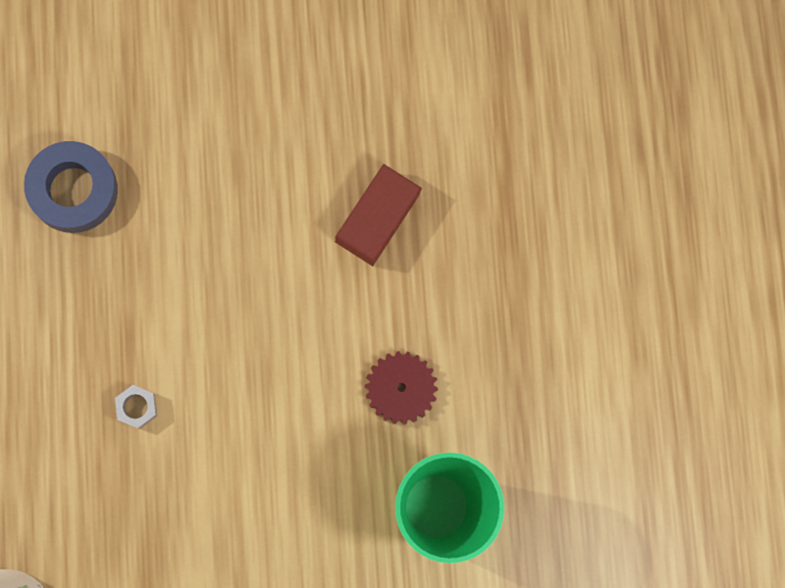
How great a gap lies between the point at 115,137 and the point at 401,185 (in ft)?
0.68

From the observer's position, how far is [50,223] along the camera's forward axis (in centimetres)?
91.2

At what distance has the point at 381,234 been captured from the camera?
91.8 centimetres

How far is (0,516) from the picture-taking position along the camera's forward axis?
89.9 cm

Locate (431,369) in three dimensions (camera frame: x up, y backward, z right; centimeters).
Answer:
(-5.3, -92.3, 2.7)

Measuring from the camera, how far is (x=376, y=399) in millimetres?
917

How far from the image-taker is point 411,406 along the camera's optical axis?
918 millimetres

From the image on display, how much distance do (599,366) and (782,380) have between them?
132mm

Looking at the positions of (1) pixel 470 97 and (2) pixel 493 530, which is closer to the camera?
(2) pixel 493 530

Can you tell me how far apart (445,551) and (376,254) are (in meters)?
0.21

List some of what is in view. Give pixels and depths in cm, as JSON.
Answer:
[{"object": "gear", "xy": [406, 376], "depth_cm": 92.1}]

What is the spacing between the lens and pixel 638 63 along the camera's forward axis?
97.5 centimetres

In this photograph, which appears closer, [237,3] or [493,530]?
[493,530]

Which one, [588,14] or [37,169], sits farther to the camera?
[588,14]

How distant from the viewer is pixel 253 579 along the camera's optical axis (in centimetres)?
90.3

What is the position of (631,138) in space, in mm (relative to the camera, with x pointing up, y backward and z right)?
(113, -966, 173)

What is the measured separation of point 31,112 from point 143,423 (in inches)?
9.31

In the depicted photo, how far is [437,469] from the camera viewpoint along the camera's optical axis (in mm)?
886
